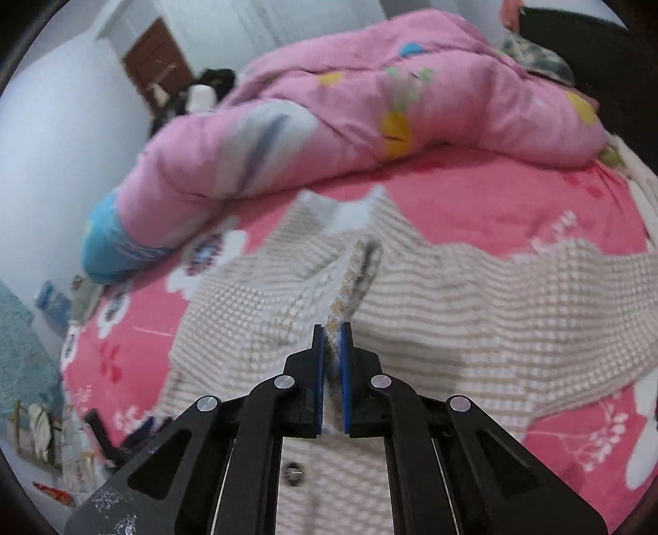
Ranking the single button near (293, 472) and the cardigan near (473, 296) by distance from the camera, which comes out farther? cardigan
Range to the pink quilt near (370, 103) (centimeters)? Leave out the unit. 37
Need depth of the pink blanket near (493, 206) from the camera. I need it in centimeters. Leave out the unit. 32
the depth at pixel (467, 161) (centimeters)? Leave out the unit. 40
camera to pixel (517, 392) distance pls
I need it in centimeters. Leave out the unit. 15
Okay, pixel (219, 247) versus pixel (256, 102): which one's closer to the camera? pixel (256, 102)
